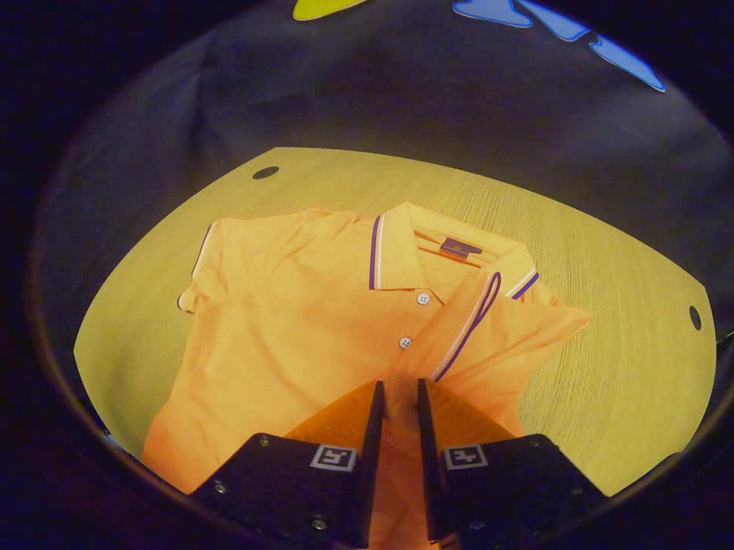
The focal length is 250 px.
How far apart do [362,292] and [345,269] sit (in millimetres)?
31

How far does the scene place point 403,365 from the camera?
154 millimetres

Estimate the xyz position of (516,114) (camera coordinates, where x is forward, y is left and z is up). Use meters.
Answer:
(0.238, -0.208, 0.278)

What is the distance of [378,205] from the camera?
0.292 metres

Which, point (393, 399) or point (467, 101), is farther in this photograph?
point (467, 101)

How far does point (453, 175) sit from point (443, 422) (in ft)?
1.268

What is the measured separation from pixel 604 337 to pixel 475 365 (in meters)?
0.147

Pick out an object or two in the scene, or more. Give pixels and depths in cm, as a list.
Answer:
- shirt (309, 321): 17.6 cm

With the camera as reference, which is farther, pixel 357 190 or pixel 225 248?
pixel 357 190

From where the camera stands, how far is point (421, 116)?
1.057 ft

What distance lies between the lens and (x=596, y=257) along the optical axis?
21.3cm

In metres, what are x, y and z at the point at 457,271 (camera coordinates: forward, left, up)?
(0.208, -0.081, 0.004)

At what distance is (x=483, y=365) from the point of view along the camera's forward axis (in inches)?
5.77

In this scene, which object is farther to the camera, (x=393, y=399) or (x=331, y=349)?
(x=331, y=349)

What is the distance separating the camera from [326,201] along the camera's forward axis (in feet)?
0.996

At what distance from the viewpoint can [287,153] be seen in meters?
0.459

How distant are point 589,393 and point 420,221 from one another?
254 mm

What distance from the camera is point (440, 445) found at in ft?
0.224
